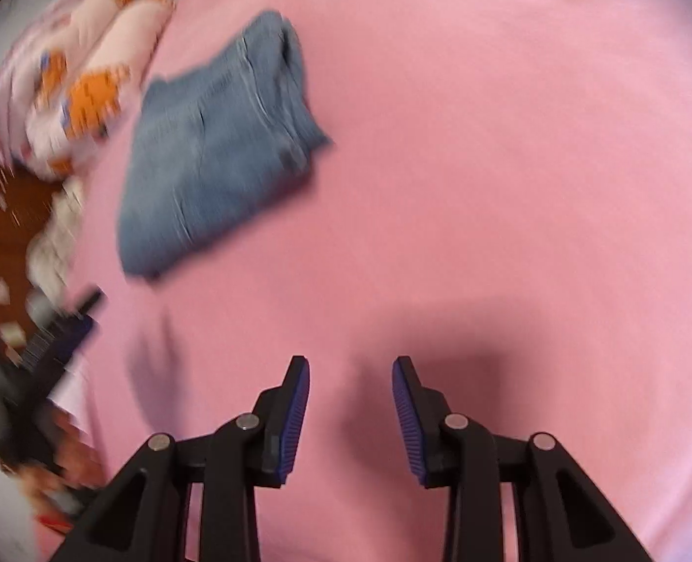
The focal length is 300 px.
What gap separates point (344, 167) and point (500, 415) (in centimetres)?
15.8

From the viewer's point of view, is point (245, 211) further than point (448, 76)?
Yes

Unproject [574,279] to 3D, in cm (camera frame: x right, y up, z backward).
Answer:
(10.1, 0.1, -10.5)

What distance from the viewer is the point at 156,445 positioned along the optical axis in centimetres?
6.1

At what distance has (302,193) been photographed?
18.4 centimetres

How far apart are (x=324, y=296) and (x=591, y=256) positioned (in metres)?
0.14

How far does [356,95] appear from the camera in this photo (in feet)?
0.58

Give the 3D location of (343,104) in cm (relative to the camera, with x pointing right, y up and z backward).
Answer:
(-0.2, 12.0, -18.0)

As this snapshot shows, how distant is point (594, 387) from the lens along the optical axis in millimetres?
94

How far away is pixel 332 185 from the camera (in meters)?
0.17

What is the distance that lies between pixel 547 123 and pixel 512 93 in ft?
0.09

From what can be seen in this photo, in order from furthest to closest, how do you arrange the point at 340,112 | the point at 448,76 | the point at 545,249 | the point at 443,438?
the point at 340,112 → the point at 448,76 → the point at 545,249 → the point at 443,438

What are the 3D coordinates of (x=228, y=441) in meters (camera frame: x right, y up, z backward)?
(-0.031, -0.042, -0.066)

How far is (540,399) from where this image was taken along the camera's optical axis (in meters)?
0.11

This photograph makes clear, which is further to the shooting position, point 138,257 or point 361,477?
point 138,257

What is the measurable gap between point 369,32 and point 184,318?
28.6cm

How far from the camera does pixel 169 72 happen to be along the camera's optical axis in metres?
0.39

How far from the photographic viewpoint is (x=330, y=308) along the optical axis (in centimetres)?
16.5

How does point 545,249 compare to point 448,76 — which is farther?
point 448,76

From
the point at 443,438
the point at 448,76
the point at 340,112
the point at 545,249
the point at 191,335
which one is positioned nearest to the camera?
the point at 443,438

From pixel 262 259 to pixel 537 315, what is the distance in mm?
166

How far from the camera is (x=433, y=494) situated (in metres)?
0.13
